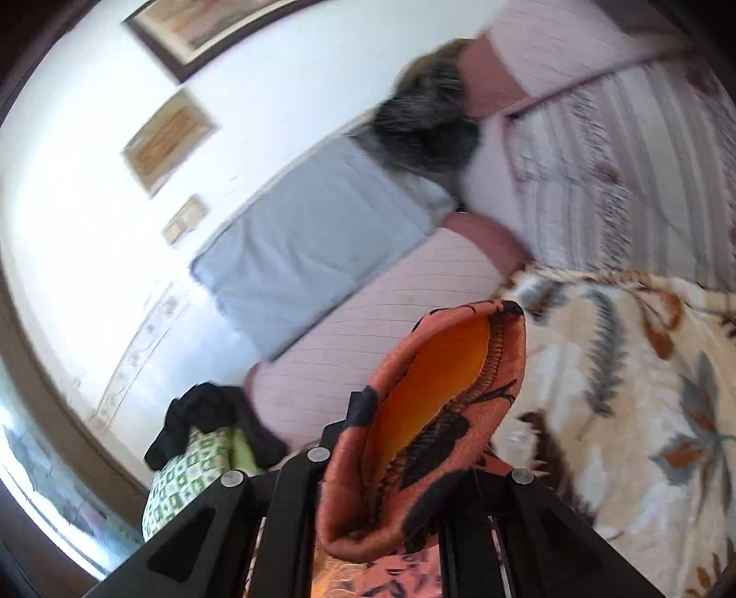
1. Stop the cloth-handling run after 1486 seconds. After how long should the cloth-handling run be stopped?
1486 seconds
2. How far does the camera sit from pixel [233, 410]? Answer in a sentence.
In this image, the depth of pixel [233, 410] is roughly 61.8cm.
3. Which lies at a shorter distance from the camera: pixel [507, 292] or the grey-blue cushion located at [313, 258]? Answer in a sentence.
Of pixel [507, 292] and the grey-blue cushion located at [313, 258], the lower depth value goes to pixel [507, 292].
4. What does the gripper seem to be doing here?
It seems to be holding up a piece of patterned fabric, perhaps while handling or folding laundry.
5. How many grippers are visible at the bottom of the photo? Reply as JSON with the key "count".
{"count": 1}
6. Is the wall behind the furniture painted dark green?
No, it's a pale, whitish wall.
